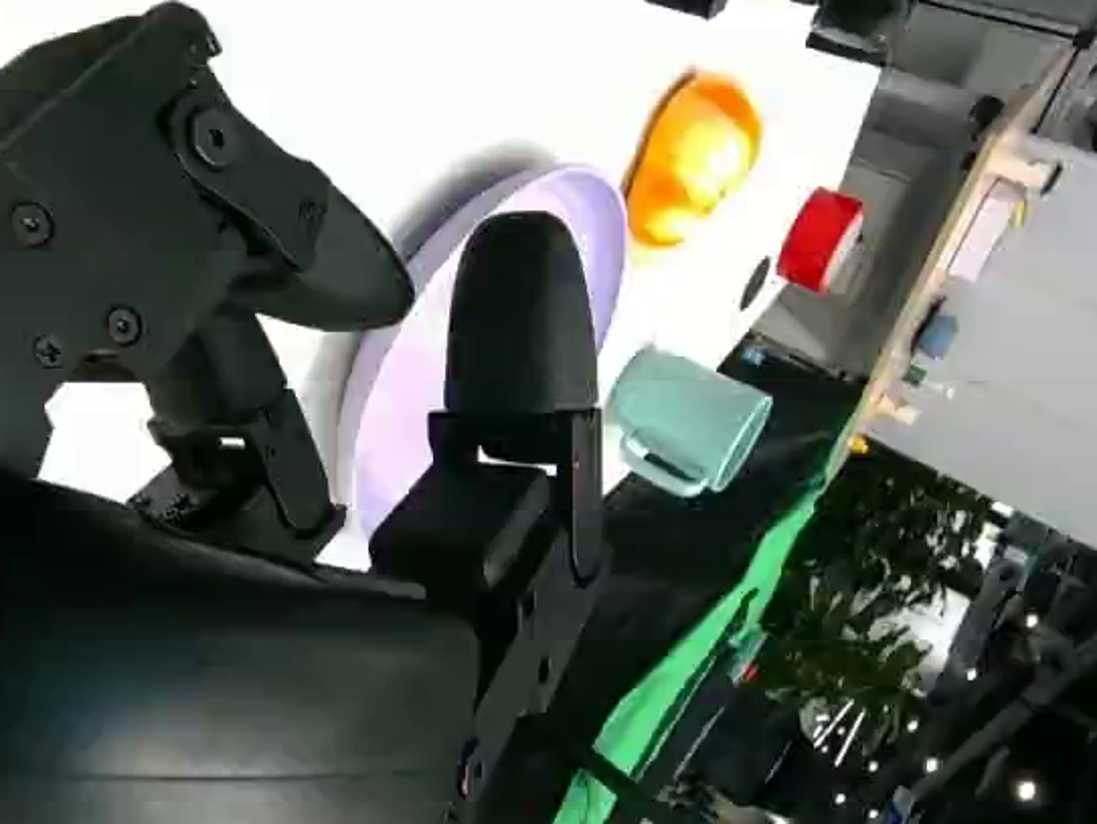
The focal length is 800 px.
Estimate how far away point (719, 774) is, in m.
3.489
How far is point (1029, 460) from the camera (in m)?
2.302
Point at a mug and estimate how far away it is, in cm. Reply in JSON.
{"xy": [685, 424], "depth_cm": 55.4}
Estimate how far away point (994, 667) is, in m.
4.762
